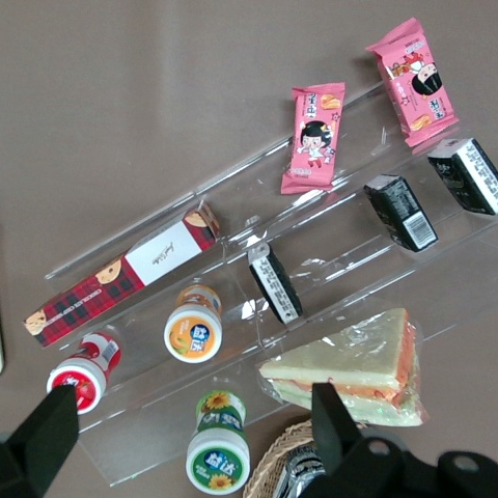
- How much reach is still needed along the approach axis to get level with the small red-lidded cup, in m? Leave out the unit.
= 0.227
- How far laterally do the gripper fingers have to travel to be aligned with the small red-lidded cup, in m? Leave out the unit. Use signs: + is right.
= -0.126
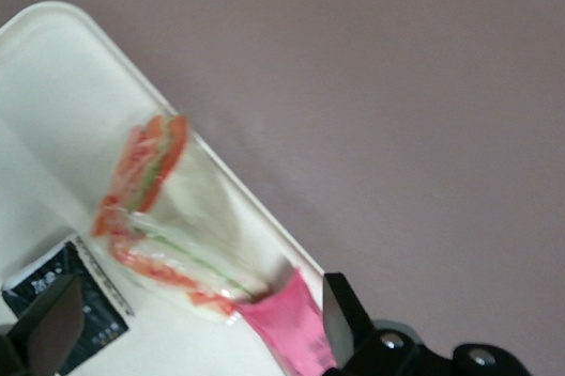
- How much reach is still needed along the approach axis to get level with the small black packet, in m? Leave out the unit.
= 0.101
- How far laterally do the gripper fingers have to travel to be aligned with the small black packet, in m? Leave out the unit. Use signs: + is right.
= -0.073
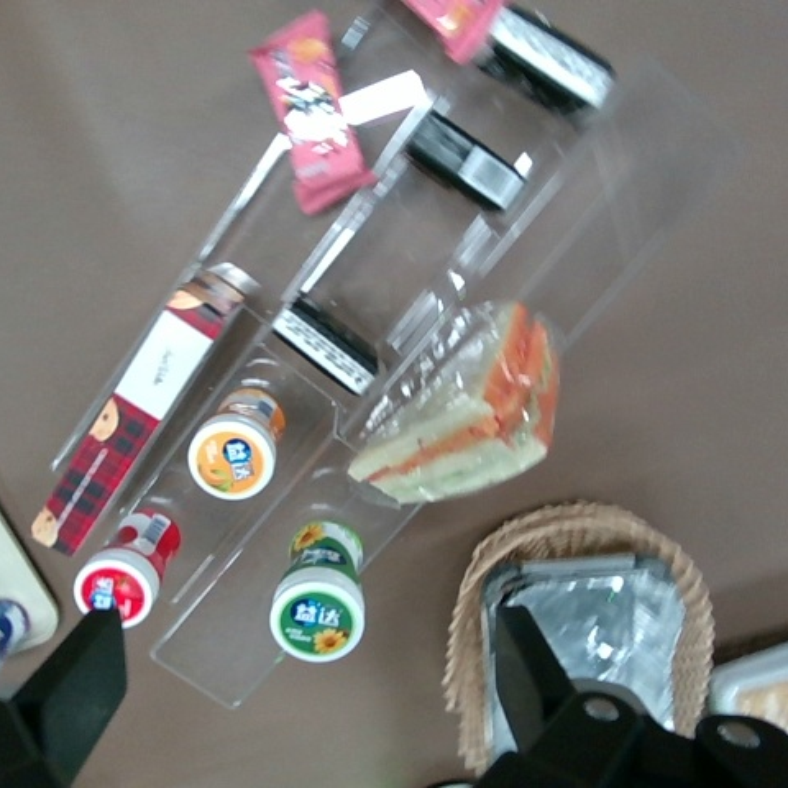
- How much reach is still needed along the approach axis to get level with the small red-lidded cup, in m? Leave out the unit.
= 0.265
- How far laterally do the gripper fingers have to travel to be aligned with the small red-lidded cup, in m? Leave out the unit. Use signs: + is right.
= -0.152
